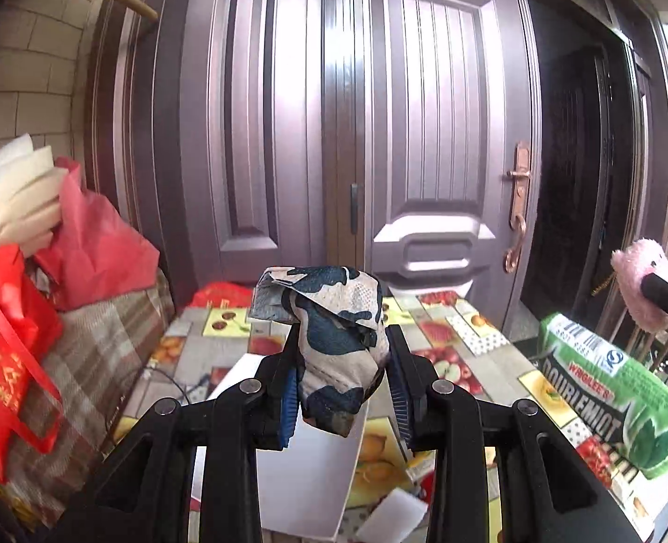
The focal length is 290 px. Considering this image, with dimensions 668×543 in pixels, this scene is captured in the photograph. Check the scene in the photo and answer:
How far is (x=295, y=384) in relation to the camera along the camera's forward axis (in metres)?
0.089

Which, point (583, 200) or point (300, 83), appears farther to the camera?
point (583, 200)

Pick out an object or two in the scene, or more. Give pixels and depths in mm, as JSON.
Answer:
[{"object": "cow-print cloth", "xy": [334, 347], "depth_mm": 92}, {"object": "worktop", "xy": [236, 333], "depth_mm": 657}, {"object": "door", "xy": [432, 155], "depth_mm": 901}]

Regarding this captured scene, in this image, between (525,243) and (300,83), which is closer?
(300,83)

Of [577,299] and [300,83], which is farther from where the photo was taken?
[577,299]

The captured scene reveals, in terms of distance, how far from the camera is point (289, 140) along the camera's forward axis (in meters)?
0.839

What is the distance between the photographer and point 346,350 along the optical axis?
93 millimetres

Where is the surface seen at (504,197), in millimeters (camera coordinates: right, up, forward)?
(676, 292, 973)

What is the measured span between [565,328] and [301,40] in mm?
1212

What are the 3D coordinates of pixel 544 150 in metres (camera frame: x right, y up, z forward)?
(1.609, 0.919, 1.626)

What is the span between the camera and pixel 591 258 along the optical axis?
1.273 metres

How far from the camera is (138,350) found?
579 millimetres

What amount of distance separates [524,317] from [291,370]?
2.462m

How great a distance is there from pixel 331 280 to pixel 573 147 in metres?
2.146

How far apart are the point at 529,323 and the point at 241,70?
2417 mm

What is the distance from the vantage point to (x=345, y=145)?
2.440ft

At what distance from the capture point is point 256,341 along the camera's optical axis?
0.637 m

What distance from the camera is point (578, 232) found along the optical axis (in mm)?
1363
